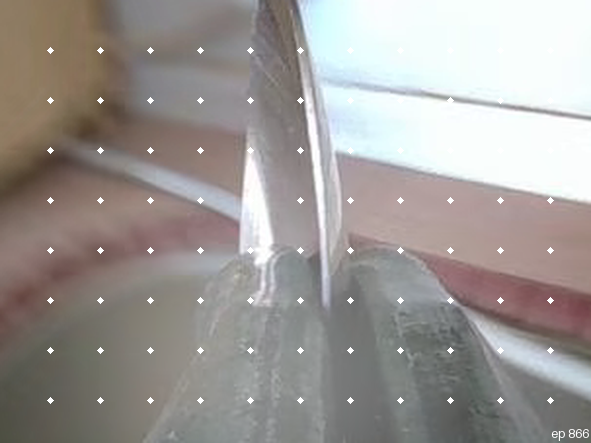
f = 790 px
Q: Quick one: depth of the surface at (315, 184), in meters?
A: 0.098
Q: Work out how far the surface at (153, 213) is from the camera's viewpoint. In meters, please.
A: 0.359
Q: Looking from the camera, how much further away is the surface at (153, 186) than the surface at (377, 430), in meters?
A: 0.304
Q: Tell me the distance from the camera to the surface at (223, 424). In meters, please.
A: 0.062
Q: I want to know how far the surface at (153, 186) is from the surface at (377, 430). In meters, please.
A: 0.316
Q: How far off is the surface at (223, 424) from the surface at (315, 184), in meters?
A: 0.042
